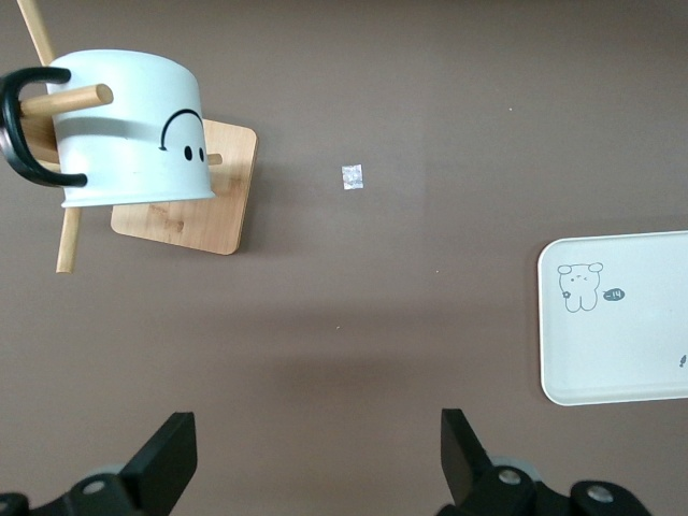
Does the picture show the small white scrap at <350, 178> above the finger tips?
yes
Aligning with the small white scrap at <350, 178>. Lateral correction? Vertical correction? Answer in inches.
right 0.6, then up 5.3
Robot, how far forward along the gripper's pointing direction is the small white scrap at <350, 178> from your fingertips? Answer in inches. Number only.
14.8
